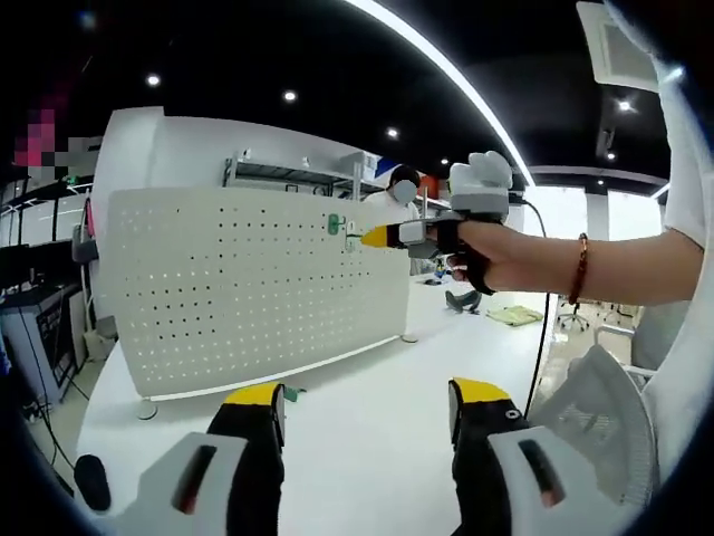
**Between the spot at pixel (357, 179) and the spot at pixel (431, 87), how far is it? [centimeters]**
~157 centimeters.

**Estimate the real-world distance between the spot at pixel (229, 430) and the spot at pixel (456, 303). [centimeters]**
~98 centimeters.

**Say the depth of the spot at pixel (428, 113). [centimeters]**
~278 centimeters.

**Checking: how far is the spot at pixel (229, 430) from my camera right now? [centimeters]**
~6 centimeters.

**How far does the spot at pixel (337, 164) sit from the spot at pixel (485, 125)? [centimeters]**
~247 centimeters.

